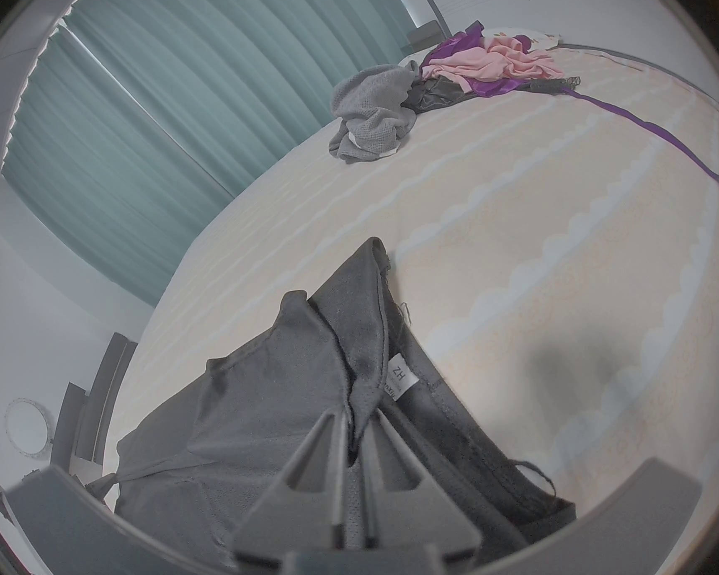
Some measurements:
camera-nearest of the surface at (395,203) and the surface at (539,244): The surface at (539,244).
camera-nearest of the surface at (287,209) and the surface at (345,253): The surface at (345,253).
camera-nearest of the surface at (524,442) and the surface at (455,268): The surface at (524,442).
